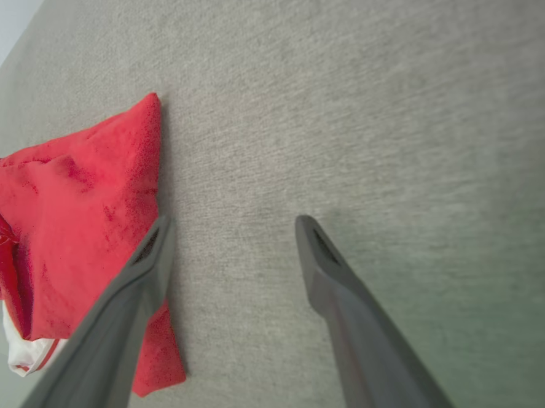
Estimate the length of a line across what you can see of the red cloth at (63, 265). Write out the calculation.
Actual size: about 14.4 cm
Opposite edges: (63, 137), (64, 337)
Apparent size = sqrt((64 - 63)^2 + (337 - 137)^2) = 200 px
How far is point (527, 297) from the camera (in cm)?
8.0
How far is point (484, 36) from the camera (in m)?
0.086
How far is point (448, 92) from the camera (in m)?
0.091
